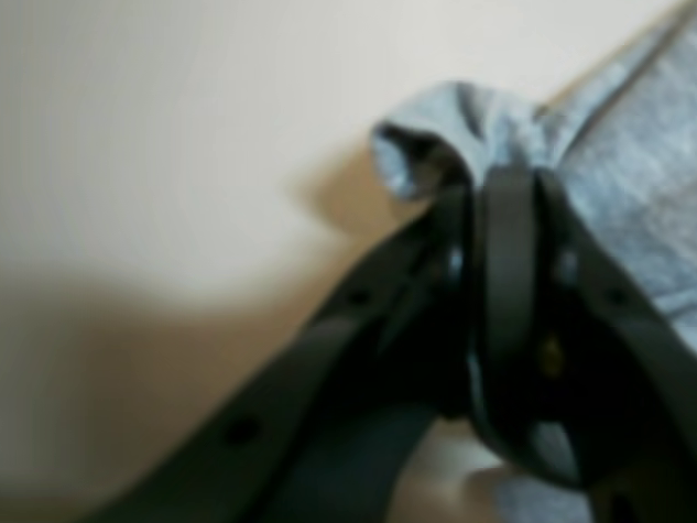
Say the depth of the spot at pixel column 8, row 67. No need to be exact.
approx. 20 centimetres

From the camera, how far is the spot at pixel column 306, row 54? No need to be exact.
approx. 16 centimetres

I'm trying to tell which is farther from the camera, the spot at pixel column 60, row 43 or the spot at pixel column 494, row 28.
the spot at pixel column 60, row 43

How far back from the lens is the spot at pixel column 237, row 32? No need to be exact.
approx. 16 centimetres

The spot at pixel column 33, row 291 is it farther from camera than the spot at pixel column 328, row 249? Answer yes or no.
yes

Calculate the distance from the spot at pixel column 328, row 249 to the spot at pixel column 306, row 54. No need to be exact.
approx. 5 centimetres

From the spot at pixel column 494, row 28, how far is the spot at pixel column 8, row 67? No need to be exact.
approx. 15 centimetres

